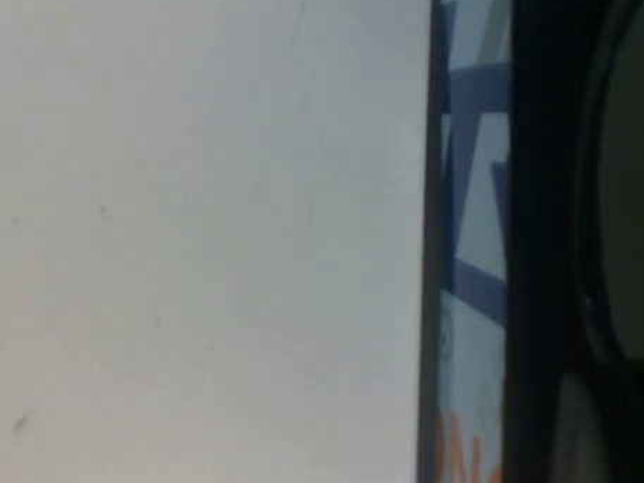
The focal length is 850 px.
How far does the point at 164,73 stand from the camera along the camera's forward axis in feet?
0.556

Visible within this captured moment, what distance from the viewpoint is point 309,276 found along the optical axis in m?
0.177

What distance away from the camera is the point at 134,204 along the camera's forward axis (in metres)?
0.170

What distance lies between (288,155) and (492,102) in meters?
0.046

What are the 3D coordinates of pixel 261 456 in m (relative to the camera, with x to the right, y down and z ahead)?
(-0.013, 0.045, 0.178)

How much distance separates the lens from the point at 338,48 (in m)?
0.174

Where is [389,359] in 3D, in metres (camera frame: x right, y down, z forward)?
(0.014, 0.025, 0.180)

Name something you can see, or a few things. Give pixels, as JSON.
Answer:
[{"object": "glasses case", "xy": [472, 276]}]

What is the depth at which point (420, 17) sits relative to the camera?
17.6 centimetres

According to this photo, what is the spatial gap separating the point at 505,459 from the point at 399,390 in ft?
0.133

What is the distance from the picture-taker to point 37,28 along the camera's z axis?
0.542 feet

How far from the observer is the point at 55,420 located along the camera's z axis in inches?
6.74

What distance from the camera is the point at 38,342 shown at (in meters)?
0.169

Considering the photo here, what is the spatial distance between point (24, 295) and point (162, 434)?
0.039 m
